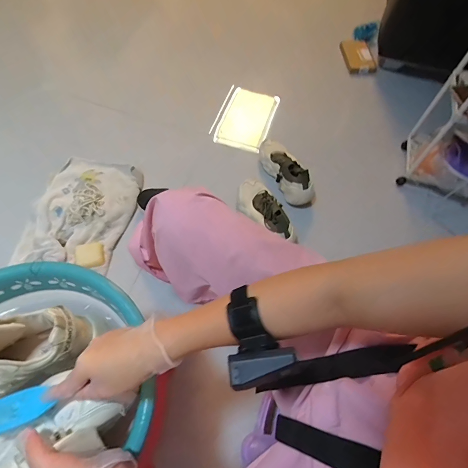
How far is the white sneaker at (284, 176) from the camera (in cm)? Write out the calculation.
Edges: (265, 140), (310, 203)
Actual size across the line of sight ≈ 25.0 cm
Apparent size = √((310 − 265)² + (203 − 140)²) = 77 px
Focal length ≈ 320 px
Distance from the camera = focal length × actual size ÷ apparent size = 320 × 25.0 ÷ 77 = 103.9 cm
